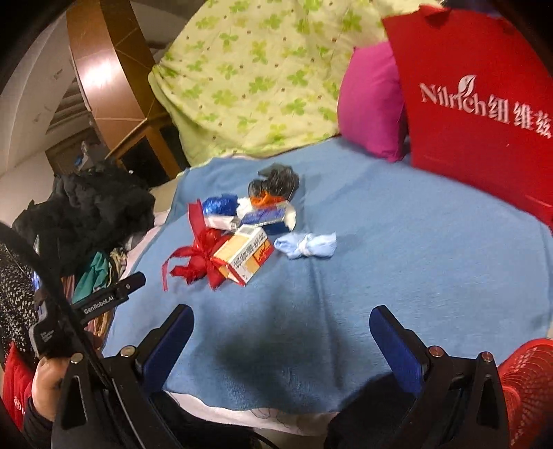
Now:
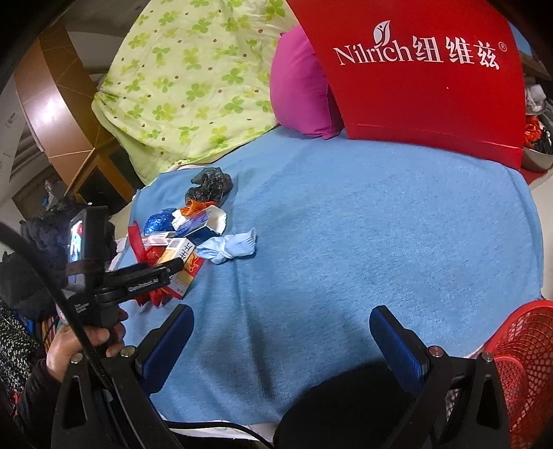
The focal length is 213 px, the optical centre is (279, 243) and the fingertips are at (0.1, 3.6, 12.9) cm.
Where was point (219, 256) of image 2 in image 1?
[296, 252]
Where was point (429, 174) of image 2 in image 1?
[480, 215]
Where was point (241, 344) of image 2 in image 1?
[316, 336]
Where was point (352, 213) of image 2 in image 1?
[419, 235]
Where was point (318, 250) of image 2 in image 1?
[389, 262]
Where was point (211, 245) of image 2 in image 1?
[292, 240]
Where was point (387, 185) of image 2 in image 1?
[447, 217]
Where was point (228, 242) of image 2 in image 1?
[311, 241]
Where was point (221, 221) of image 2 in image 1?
[290, 218]
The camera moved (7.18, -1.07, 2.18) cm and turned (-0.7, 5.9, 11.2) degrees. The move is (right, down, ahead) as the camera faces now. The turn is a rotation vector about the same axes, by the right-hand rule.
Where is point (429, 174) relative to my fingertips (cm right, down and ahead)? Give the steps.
Match in image 1: (480, 215)
Lens distortion: too large to triangulate
Depth ≈ 22.2 cm
Right of the camera ≈ 19.9 cm
Down from the camera ≈ -9.1 cm
Offset = (right, down, depth) - fingertips = (19.9, -9.1, 22.2) - (0.1, 3.6, 12.9) = (19.8, -12.7, 9.3) cm
Would closing now pinch that exact spot? no
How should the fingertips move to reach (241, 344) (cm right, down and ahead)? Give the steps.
Match in image 1: (316, 336)
Lens distortion: too large to triangulate
Depth ≈ 18.8 cm
Right of the camera ≈ -3.7 cm
Down from the camera ≈ 9.8 cm
Offset = (right, down, depth) - fingertips = (-3.7, 9.8, 18.8) - (0.1, 3.6, 12.9) = (-3.8, 6.2, 5.9) cm
Would closing now pinch that exact spot? no
